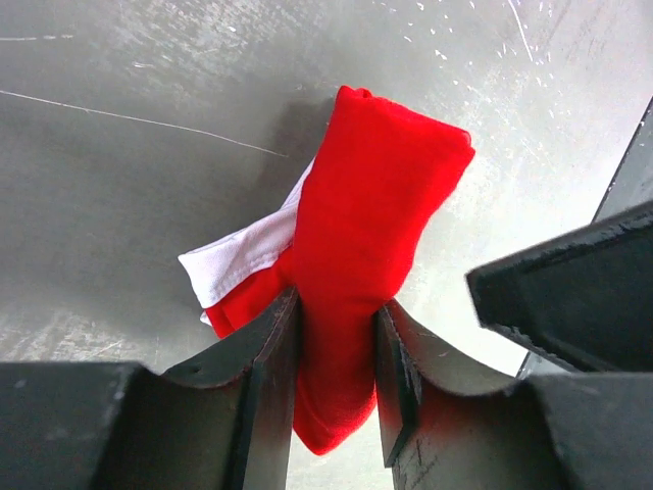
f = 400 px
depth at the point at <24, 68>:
10 centimeters
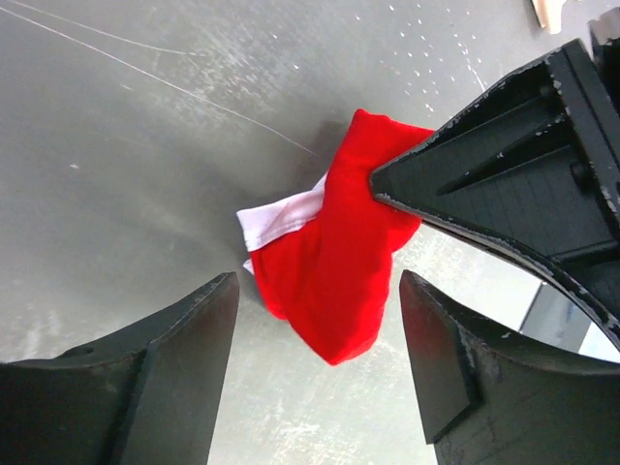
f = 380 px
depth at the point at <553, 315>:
36 centimeters
